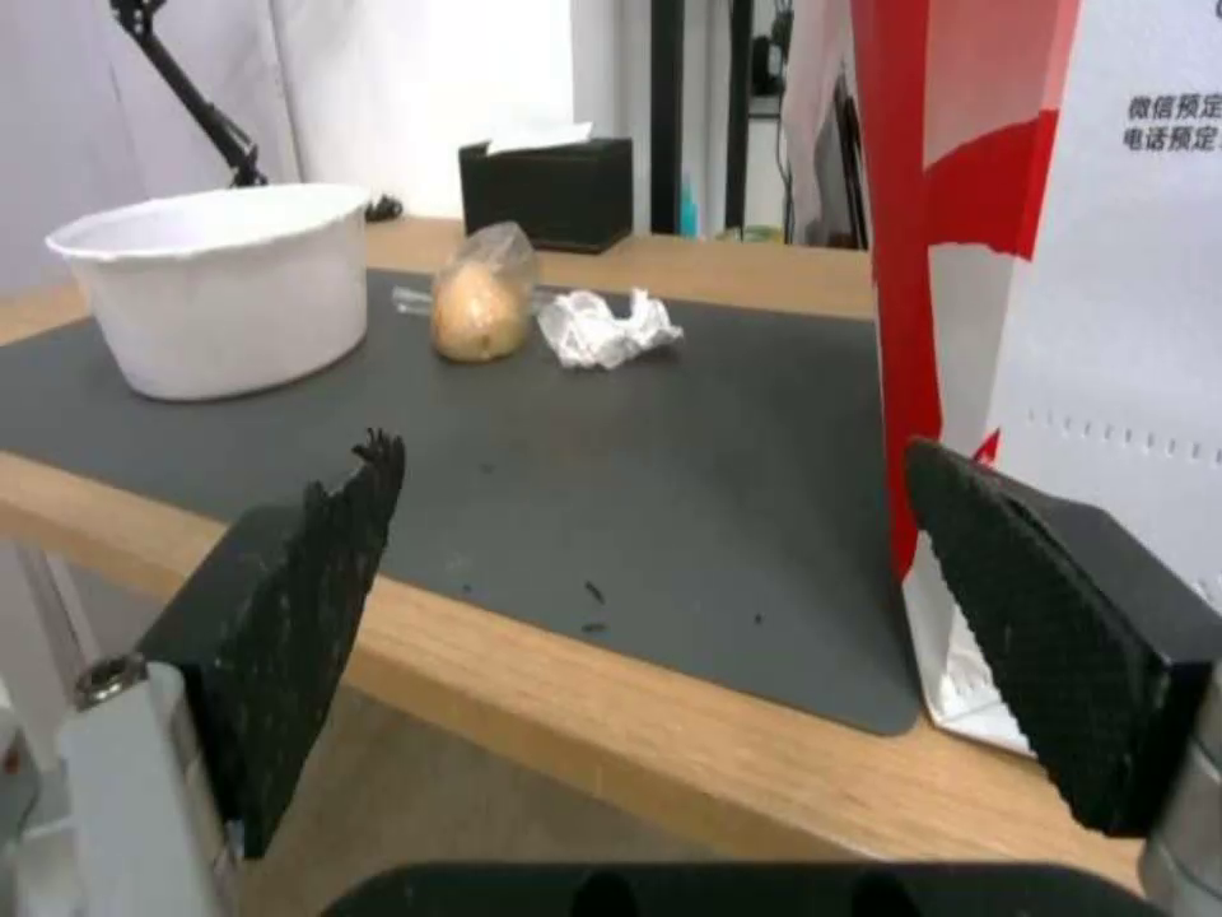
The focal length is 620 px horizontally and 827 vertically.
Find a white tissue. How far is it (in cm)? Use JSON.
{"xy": [579, 326], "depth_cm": 47.3}
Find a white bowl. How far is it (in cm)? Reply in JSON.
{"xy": [223, 291], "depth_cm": 43.0}
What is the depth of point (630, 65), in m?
1.043
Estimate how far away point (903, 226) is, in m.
0.224
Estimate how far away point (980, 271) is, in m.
0.194
